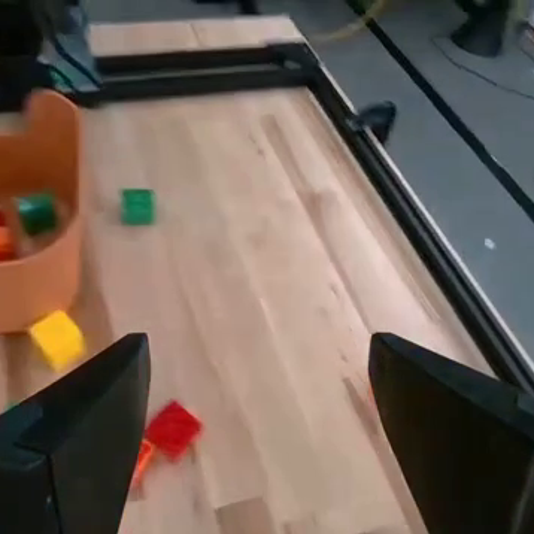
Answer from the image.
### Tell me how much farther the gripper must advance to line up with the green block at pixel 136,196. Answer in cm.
About 37.6 cm along the axis.

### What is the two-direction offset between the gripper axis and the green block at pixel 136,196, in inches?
Move the gripper 3.7 in left and 1.8 in down.

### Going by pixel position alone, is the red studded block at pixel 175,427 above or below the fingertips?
In the 2D image, the red studded block at pixel 175,427 is below the fingertips.

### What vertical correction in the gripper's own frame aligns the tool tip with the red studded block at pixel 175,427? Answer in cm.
Go 17.7 cm down.

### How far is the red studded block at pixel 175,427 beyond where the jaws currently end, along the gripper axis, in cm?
Something like 19.5 cm.

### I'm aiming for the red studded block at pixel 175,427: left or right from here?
left

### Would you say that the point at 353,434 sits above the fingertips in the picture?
No.

